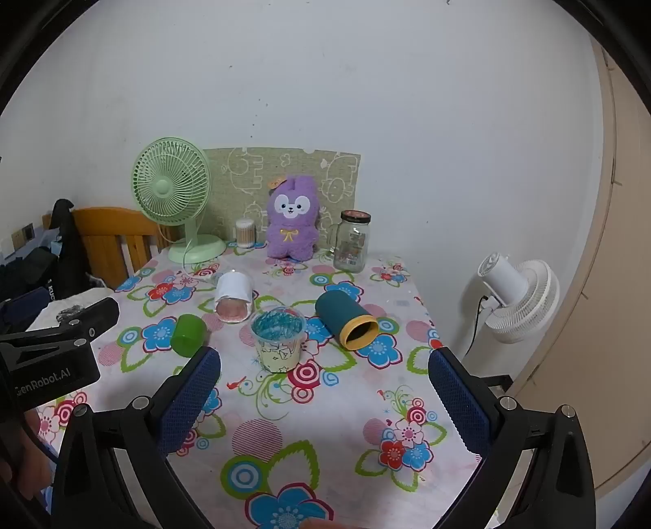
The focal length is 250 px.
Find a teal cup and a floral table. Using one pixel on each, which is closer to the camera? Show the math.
Teal cup: at (346, 320), depth ≈ 37.0 cm
Floral table: at (326, 448), depth ≈ 23.7 cm
Depths: 23.7 < 37.0
Answer: floral table
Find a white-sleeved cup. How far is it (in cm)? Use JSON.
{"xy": [232, 295], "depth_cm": 39.3}
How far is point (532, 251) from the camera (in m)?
0.724
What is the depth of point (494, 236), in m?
0.708
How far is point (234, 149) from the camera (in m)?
0.613
